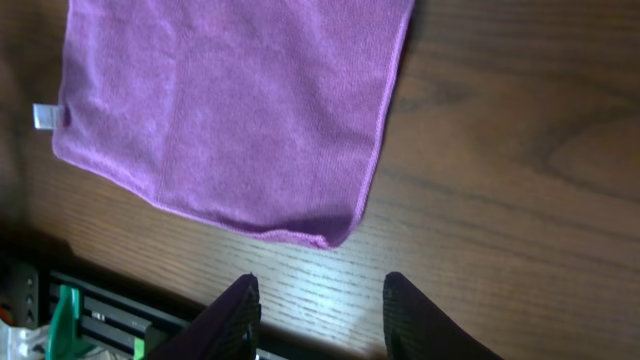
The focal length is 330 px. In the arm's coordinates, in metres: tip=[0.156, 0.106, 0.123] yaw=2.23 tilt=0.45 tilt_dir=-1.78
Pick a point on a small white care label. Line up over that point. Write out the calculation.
Small white care label: pixel (47, 113)
Where the gripper would land: (377, 212)
Offset right in the picture ≈ -0.287 m
Offset up in the picture ≈ 0.074 m
Picture right, in the arm's axes = (cos(yaw), sin(yaw)) = (cos(2.23), sin(2.23)) = (-0.612, 0.790)
Picture up, in the arm's axes = (-sin(yaw), cos(yaw)) = (-0.790, -0.612)
Move = offset right * picture right + offset up * picture up = -0.287 * (-0.612, 0.790) + 0.074 * (-0.790, -0.612) = (0.117, -0.272) m
Goal = tip + move = (0.156, 0.106) + (0.117, -0.272) = (0.273, -0.166) m
Distance to move = sqrt(0.117^2 + (-0.272)^2) = 0.296 m
Lined up to begin with (within 0.02 m)? 0.296 >= 0.02, so no
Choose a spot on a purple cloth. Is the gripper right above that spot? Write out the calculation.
Purple cloth: pixel (225, 93)
Where the gripper would land: (377, 212)
Offset right in the picture ≈ -0.118 m
Offset up in the picture ≈ 0.086 m
Picture right, in the arm's axes = (cos(yaw), sin(yaw)) = (cos(2.23), sin(2.23)) = (-0.612, 0.790)
Picture up, in the arm's axes = (-sin(yaw), cos(yaw)) = (-0.790, -0.612)
Move = offset right * picture right + offset up * picture up = -0.118 * (-0.612, 0.790) + 0.086 * (-0.790, -0.612) = (0.004, -0.146) m
Goal = tip + move = (0.156, 0.106) + (0.004, -0.146) = (0.160, -0.040) m
Distance to move = sqrt(0.004^2 + (-0.146)^2) = 0.146 m
Lined up (within 0.02 m)? 0.146 >= 0.02, so no
